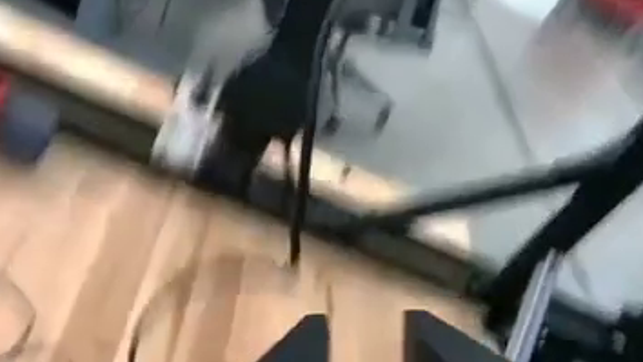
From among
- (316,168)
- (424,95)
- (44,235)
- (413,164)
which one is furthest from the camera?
(424,95)

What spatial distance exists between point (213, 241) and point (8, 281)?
0.20m

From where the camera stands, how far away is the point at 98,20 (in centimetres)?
213.8

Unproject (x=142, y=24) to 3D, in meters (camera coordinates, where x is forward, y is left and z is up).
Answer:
(2.405, 0.721, 0.622)

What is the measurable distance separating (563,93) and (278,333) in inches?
178.00

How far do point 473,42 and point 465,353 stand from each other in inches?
186.41

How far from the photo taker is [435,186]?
8.582 feet

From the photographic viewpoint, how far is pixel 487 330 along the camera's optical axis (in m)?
0.70

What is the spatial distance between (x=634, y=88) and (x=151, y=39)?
4653 millimetres

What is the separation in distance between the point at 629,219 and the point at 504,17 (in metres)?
2.58

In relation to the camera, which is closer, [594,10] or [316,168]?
[316,168]

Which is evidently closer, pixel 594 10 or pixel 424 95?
pixel 424 95

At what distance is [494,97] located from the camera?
3.86 m

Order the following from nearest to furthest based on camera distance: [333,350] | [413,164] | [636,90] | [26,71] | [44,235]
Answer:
[44,235] < [333,350] < [26,71] < [413,164] < [636,90]

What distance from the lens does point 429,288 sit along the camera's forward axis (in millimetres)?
704

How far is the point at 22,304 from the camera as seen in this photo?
435mm

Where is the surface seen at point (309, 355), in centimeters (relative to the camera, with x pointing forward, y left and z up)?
(8.2, 0.2, -2.5)

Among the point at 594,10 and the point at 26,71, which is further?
the point at 594,10

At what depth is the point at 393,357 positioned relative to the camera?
0.58 metres

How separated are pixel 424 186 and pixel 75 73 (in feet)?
6.70

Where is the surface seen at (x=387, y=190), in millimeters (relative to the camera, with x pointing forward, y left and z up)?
(814, -90, -14)

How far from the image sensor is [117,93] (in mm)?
674

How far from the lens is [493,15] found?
208.75 inches
